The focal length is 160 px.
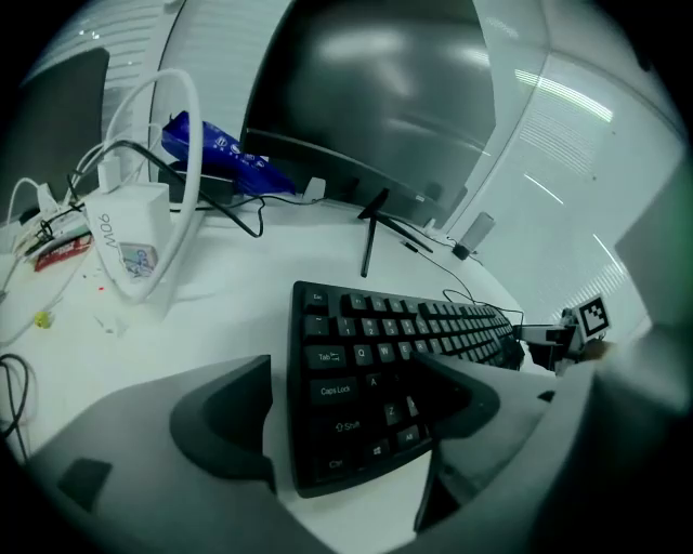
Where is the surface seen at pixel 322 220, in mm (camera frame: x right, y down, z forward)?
(-46, -108, 296)

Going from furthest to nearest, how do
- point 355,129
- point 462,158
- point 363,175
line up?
point 462,158
point 363,175
point 355,129

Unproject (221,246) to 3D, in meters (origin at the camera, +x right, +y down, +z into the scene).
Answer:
(-0.141, -0.035, 0.157)

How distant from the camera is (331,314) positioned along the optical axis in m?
0.11

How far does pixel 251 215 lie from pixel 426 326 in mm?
263

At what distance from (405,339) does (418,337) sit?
0.01 meters

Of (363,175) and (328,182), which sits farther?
(328,182)

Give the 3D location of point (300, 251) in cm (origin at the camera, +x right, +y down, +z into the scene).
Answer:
(-5.9, -3.3, 20.5)

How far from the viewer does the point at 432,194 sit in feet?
1.02

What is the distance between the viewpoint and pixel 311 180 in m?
0.30

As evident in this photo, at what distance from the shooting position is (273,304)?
13.9cm

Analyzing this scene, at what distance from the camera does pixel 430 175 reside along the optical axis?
0.25 m

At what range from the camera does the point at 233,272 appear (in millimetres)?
142

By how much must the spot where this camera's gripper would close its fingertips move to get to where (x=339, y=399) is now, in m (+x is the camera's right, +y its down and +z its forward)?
(-0.012, 0.018, -0.028)

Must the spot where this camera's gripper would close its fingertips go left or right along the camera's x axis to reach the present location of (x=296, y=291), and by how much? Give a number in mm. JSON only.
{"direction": "left", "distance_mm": 44}

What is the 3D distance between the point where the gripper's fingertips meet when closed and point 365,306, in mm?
33

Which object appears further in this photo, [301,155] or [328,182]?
[328,182]

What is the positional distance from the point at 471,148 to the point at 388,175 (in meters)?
0.34

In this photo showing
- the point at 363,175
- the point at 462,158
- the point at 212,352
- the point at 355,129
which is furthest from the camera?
the point at 462,158

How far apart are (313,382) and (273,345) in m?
0.05

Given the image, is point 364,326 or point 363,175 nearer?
point 364,326

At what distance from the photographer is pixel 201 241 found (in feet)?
0.48

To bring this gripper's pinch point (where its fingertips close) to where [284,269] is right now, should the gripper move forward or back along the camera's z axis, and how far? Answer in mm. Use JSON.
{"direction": "forward", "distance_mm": 62}

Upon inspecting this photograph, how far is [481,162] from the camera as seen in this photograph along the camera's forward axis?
0.56 meters

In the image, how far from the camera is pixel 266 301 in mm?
138

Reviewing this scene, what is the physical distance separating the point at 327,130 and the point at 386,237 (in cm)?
27.8

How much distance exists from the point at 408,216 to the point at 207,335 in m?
0.62
